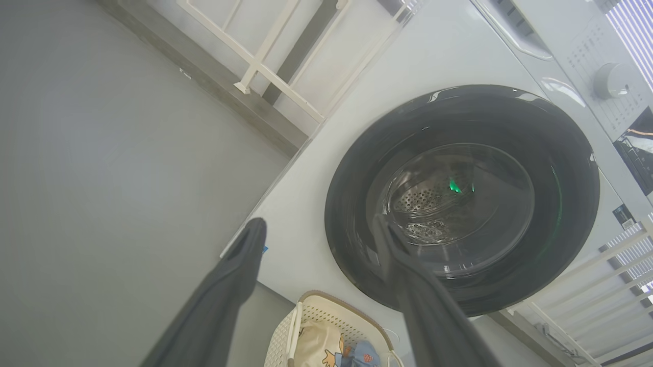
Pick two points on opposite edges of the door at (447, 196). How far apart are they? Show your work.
Real size ~ 46.3 cm
Opposite edges: (330, 184), (595, 212)
Size in pixels = sqrt((595 - 330)**2 + (212 - 184)**2) = 266 px
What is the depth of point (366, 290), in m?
0.56
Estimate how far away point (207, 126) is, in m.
1.01
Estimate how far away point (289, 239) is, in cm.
56.2
